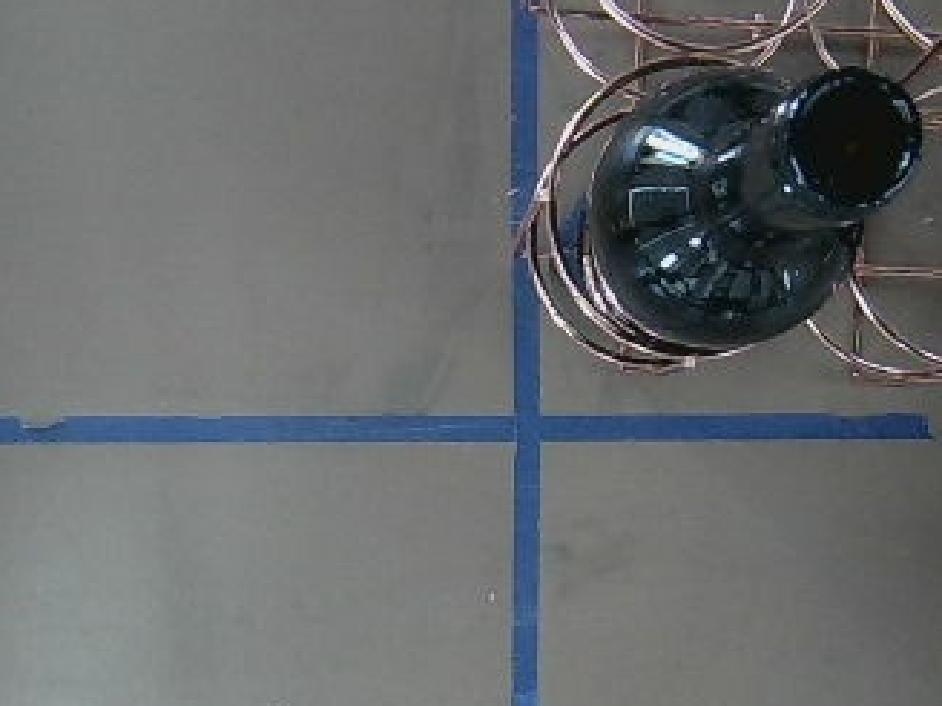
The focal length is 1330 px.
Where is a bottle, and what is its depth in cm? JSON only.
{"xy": [733, 190], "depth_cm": 29.5}
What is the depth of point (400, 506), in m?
0.504
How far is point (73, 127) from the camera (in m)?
0.492
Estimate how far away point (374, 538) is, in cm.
50.5
